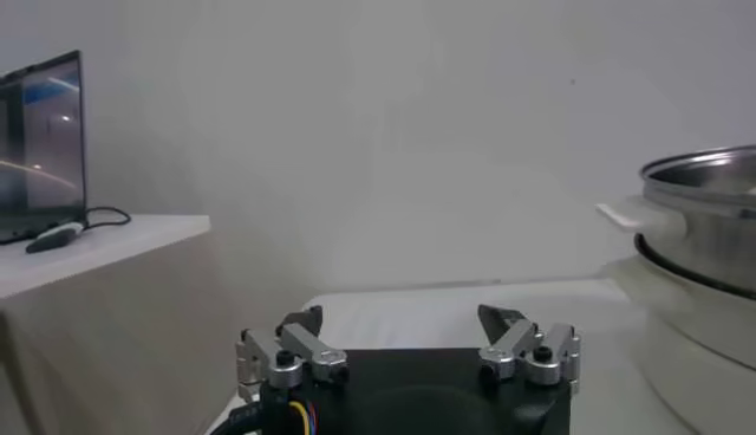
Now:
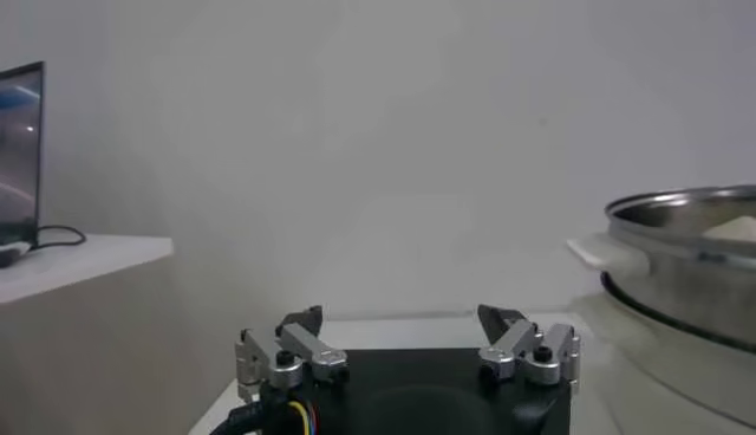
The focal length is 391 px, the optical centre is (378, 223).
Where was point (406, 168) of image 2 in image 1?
[432, 138]
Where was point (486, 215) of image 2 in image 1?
[514, 183]
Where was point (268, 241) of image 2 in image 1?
[298, 217]
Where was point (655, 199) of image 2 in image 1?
[693, 159]
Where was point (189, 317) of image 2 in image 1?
[227, 291]
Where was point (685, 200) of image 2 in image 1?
[726, 159]
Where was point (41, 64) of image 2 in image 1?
[77, 53]
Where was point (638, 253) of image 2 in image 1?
[674, 214]
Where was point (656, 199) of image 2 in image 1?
[694, 159]
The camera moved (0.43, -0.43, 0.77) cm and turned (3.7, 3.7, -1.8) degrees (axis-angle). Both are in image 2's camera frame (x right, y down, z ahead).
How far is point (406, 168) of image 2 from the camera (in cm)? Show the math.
In image 1: (432, 138)
Lens distortion: small
Corrected for the turn = (432, 138) rotated by (-3.7, -3.7, 1.8) degrees = (408, 166)
Parallax in x = 408 - 406 = 2 px, too small to triangulate
Depth ≈ 64.5 cm
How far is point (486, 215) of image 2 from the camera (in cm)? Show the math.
In image 1: (514, 183)
Lens distortion: small
Corrected for the turn = (514, 183) rotated by (-3.7, -3.7, 1.8) degrees = (487, 213)
Parallax in y = 213 - 215 = -2 px, too small to triangulate
Depth ≈ 64.3 cm
